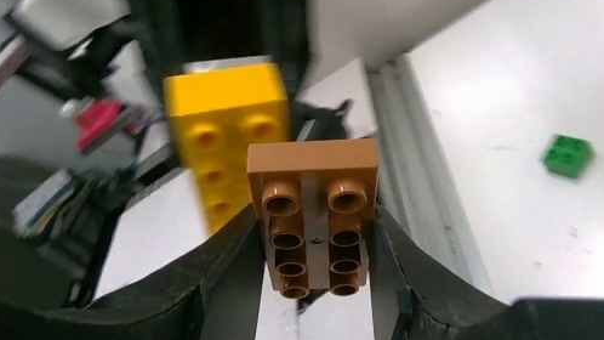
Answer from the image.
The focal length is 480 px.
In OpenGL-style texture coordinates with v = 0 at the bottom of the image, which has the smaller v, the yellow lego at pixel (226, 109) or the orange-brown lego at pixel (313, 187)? the orange-brown lego
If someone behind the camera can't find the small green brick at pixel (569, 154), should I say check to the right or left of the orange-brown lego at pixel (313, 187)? right
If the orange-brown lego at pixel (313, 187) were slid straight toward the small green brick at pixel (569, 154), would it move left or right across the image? right
